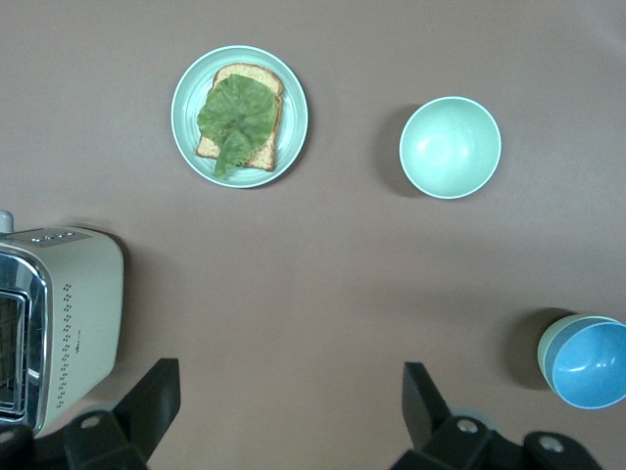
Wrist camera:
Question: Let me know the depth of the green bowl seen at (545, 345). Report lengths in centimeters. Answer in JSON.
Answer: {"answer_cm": 54.3}

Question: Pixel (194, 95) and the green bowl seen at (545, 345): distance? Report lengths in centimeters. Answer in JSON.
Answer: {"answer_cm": 62.9}

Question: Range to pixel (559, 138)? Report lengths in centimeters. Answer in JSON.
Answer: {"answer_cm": 54.8}

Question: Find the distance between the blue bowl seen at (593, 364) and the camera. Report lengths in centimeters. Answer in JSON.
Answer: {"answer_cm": 56.2}

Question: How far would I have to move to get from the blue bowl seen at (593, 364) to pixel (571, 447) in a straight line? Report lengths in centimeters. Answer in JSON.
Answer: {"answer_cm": 60.6}

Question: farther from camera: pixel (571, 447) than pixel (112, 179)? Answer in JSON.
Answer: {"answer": false}

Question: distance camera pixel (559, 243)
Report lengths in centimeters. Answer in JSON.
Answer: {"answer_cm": 56.6}

